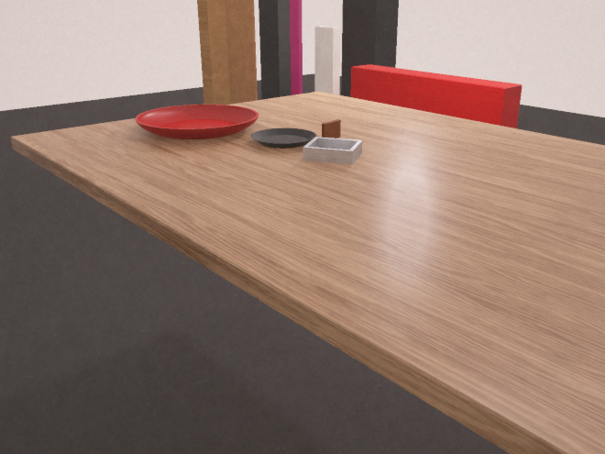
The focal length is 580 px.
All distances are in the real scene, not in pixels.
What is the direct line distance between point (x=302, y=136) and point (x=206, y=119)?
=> around 28.8 centimetres
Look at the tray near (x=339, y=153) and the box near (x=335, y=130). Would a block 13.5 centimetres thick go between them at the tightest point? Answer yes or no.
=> no
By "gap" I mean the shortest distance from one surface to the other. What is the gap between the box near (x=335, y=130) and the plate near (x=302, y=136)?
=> around 1.2 centimetres
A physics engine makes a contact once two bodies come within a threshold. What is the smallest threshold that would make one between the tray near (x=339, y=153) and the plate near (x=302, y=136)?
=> around 1.8 centimetres
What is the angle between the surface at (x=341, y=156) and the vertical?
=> around 0°
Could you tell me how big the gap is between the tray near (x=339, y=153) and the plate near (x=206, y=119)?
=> around 18.0 centimetres
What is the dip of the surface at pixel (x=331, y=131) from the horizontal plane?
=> around 90°
